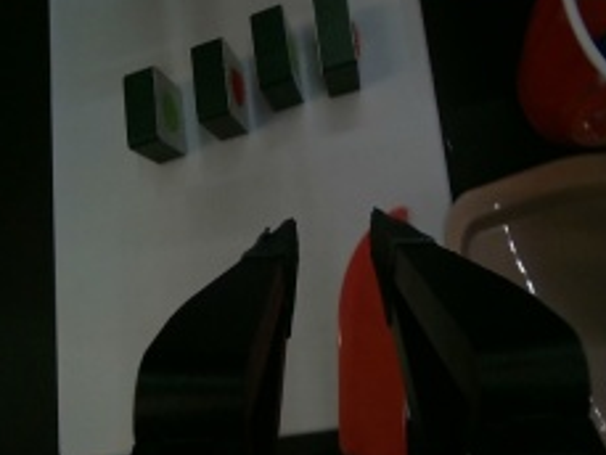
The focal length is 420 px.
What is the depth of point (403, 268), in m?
0.11
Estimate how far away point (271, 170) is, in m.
0.27
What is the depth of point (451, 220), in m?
0.24
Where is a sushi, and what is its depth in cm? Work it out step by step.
Location: (273, 56)
Edge pixels: (257, 62), (291, 55)
Size in the image = √((291 - 257)² + (62 - 55)²) = 35 px
Physical size ≈ 2.0 cm
Distance = focal length · physical size / size in the image = 420 · 2.0 / 35 = 24.0 cm
